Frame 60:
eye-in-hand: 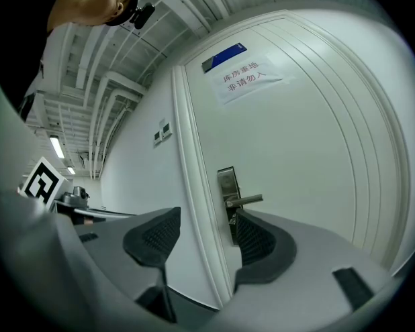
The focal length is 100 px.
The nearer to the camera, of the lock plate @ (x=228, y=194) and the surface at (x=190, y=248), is the lock plate @ (x=228, y=194).
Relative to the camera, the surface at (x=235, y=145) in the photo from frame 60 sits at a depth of 38.9 cm.
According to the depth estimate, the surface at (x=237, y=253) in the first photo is 35.5 cm from the camera.
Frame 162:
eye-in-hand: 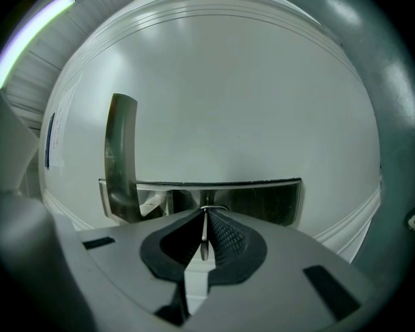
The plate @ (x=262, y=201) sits 11.5 cm from the camera.
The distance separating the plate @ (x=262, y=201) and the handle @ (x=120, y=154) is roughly 15.5 cm.
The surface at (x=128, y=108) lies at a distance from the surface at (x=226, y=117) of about 10.9 cm.
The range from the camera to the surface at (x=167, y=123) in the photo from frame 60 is 60.5 cm.
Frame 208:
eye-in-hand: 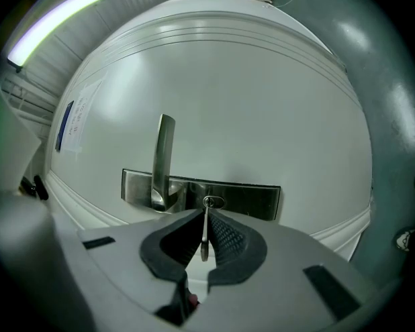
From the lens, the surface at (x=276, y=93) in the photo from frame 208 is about 18.5 cm away.
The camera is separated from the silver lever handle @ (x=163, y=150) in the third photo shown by 12.4 cm.
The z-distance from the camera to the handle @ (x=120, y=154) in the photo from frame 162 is 6.6 cm.
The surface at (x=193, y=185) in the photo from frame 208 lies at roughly 17.3 cm from the camera.
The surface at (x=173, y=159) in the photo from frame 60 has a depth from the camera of 57.1 cm.
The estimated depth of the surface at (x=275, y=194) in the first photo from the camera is 30.5 cm.
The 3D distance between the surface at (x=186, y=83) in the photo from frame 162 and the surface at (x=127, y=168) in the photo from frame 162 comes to 13.7 cm.
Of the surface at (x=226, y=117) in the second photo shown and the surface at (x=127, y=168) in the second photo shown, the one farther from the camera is the surface at (x=226, y=117) in the second photo shown.
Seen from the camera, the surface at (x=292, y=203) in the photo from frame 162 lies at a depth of 11.5 cm.
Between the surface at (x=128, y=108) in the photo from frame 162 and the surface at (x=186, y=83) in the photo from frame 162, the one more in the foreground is the surface at (x=128, y=108) in the photo from frame 162.
